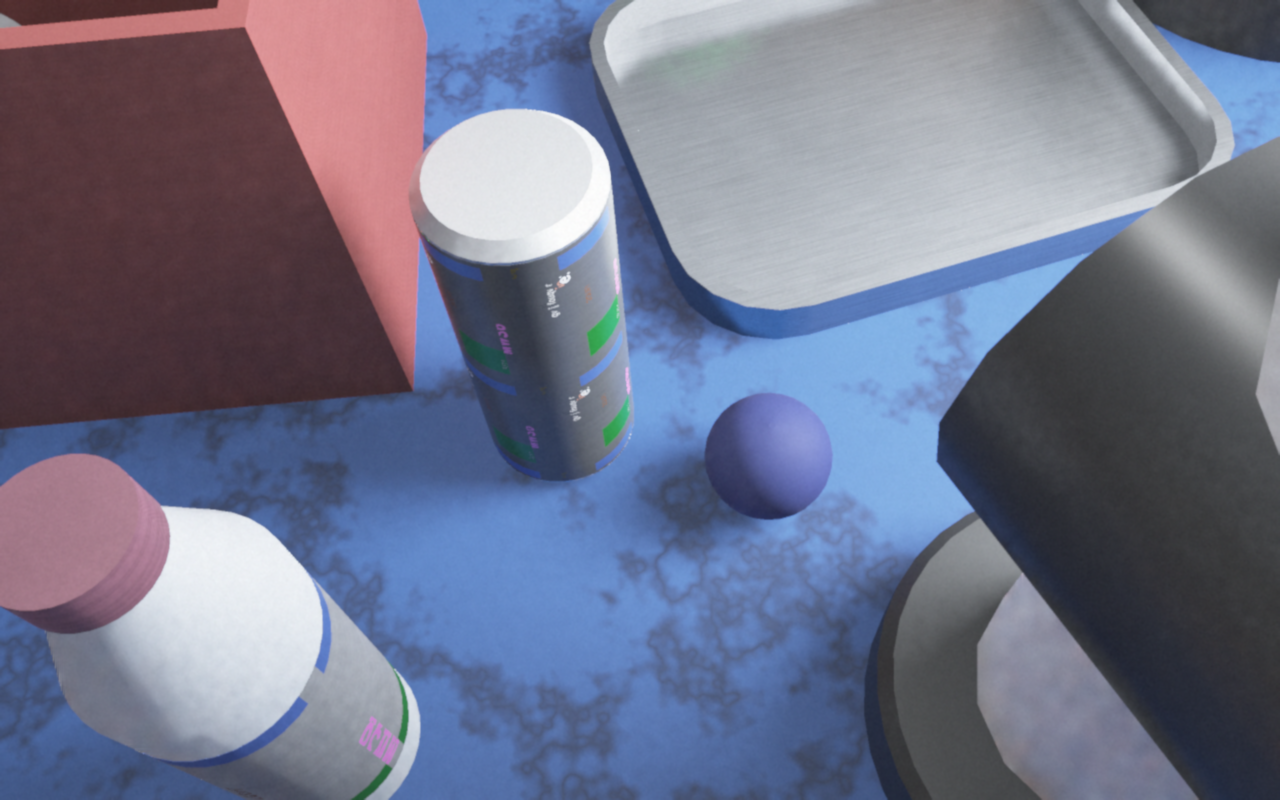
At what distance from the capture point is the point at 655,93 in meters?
0.461

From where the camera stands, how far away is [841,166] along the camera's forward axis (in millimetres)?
434

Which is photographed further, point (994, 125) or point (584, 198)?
point (994, 125)

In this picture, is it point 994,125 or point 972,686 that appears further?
point 994,125

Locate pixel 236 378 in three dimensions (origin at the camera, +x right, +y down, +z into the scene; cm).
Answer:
(-14.7, -0.8, 37.4)

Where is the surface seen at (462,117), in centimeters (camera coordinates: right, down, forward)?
(-8.0, -12.7, 46.3)

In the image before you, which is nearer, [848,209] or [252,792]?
[252,792]

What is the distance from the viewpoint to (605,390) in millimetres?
327

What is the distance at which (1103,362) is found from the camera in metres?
0.170

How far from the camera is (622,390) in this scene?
1.118 feet

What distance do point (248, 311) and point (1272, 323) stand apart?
0.292 metres

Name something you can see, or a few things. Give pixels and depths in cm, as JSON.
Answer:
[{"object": "tray", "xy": [890, 144], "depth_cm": 43.9}, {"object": "ball", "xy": [768, 456], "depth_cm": 32.5}]

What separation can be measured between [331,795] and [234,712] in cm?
8.2

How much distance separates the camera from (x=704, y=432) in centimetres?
37.6

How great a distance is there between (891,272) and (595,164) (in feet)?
0.522

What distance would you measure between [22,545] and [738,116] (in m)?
0.345

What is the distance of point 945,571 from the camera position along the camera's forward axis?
309 millimetres

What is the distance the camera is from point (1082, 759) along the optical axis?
24.1 cm
